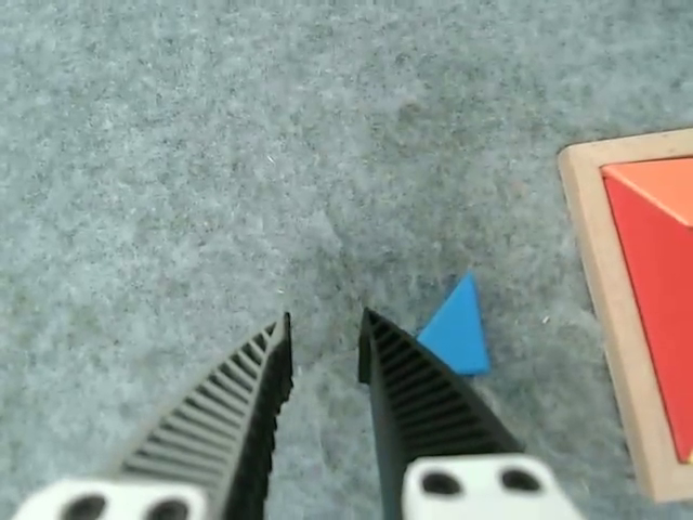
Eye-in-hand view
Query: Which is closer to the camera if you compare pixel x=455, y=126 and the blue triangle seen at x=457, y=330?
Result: Closer: the blue triangle seen at x=457, y=330
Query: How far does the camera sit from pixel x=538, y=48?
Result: It's about 20.6 centimetres away.
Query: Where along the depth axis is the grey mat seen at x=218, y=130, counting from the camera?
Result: Roughly 20.4 centimetres.
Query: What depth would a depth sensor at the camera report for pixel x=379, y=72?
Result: Looks like 20.8 centimetres.
